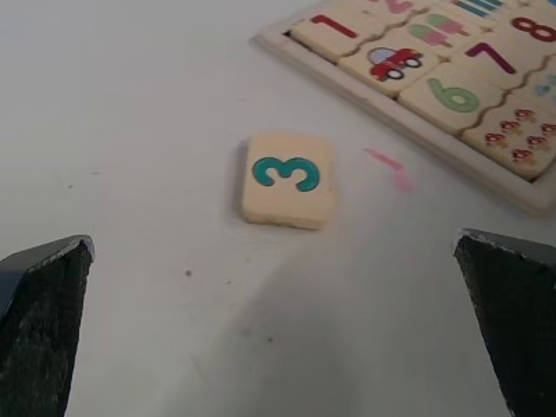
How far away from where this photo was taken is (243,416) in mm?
126

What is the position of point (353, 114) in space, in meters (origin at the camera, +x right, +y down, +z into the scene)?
(0.027, -0.034, 0.202)

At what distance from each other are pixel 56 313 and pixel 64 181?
9.1 centimetres

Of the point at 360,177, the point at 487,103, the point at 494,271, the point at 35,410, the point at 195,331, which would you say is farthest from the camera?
the point at 487,103

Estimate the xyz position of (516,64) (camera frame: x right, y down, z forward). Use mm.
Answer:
(97, -59, 230)

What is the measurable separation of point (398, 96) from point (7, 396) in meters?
0.177

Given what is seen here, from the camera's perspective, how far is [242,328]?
14.0 cm

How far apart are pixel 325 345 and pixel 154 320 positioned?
0.044 meters

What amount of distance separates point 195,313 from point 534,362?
3.23 inches

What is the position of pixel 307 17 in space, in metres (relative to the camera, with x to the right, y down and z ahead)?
(0.013, -0.083, 0.237)

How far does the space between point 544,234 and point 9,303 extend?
6.28 inches

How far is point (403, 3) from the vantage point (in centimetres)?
25.3

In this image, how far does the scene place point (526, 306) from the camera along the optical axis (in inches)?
3.34

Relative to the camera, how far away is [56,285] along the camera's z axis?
82 millimetres

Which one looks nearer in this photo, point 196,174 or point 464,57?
point 196,174

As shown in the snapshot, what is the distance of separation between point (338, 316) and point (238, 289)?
0.027 m

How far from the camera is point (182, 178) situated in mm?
171

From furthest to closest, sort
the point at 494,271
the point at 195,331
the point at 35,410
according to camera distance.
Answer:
the point at 195,331, the point at 494,271, the point at 35,410

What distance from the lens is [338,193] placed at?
0.176 metres

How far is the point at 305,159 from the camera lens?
0.590 feet

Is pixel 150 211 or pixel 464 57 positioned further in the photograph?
pixel 464 57

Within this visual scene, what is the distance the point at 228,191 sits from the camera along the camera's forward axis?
6.69 inches
